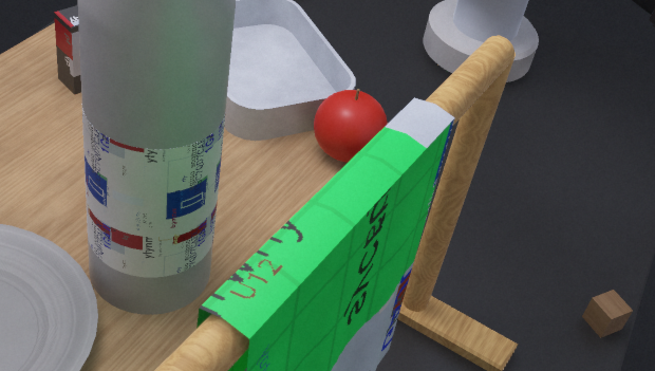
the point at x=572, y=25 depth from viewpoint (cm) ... 240.9
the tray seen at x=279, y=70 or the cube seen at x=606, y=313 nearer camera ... cube
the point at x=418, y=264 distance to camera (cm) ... 64.6
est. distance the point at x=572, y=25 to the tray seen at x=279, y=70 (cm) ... 170.2
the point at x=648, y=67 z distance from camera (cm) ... 99.8
